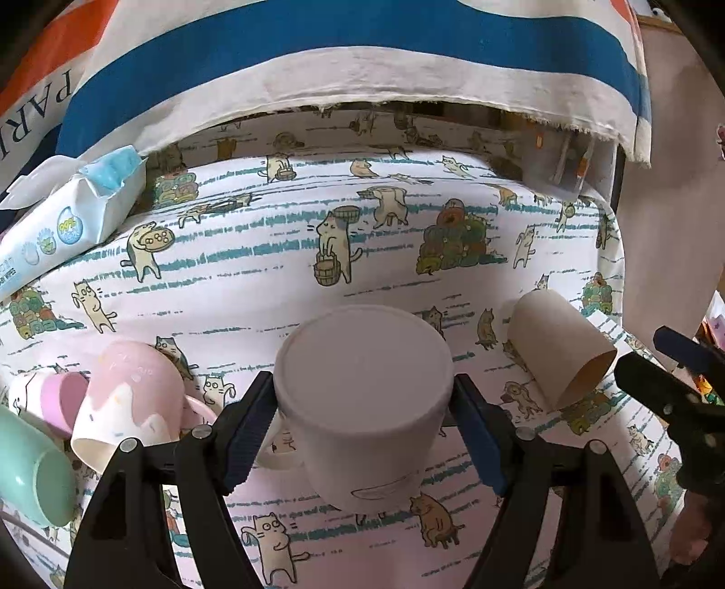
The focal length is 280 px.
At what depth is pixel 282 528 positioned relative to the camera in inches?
5.01

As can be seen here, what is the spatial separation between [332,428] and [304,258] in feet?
0.399

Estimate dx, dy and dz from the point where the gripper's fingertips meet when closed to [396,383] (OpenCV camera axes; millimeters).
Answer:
(13, -6, -33)

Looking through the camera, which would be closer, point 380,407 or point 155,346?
point 380,407

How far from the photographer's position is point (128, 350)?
14.6 cm

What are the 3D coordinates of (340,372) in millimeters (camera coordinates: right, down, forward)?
(-8, 26, 103)

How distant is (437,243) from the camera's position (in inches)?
8.19

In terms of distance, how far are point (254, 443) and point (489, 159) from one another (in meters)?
0.376

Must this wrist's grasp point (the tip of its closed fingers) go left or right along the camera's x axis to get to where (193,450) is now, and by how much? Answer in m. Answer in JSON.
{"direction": "left", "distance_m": 0.049}

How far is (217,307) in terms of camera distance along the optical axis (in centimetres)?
17.8

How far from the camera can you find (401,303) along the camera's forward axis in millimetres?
233

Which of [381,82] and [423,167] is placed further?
[423,167]

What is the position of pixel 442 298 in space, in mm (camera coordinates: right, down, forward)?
(74, -4, 247)

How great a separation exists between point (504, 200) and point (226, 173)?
0.247 metres

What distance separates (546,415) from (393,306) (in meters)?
0.172

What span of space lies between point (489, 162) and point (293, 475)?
0.385 metres

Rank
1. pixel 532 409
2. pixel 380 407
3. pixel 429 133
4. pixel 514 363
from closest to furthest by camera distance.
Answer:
pixel 380 407 < pixel 532 409 < pixel 514 363 < pixel 429 133

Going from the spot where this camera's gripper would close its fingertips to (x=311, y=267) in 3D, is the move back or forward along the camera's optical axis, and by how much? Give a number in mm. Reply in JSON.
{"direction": "forward", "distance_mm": 54}

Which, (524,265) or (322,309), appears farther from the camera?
(524,265)

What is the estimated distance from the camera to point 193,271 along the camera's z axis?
158 mm

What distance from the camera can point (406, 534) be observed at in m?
0.126

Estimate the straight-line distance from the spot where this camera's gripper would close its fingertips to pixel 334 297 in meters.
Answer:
0.086

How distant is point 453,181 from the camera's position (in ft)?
0.713

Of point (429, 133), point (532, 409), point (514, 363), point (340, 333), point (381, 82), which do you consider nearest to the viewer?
point (340, 333)

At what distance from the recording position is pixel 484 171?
0.906ft

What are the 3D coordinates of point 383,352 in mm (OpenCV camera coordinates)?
(9, 20, 110)

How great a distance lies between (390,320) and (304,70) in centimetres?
18.2
